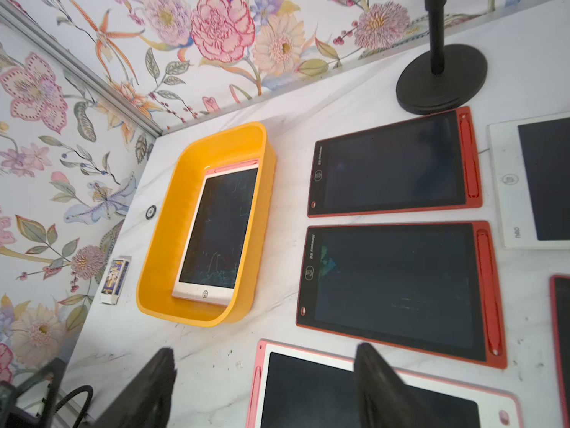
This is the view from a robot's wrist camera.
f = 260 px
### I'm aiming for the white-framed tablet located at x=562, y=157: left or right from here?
Right, as far as I can tell.

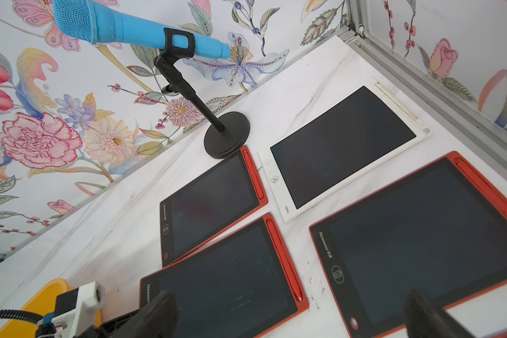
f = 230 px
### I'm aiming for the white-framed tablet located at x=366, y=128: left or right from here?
Right, as far as I can tell.

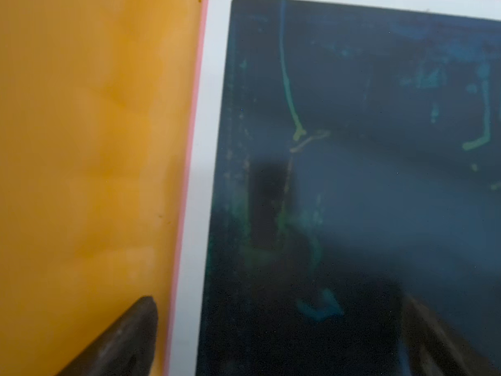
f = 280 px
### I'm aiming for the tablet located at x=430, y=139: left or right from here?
Right, as far as I can tell.

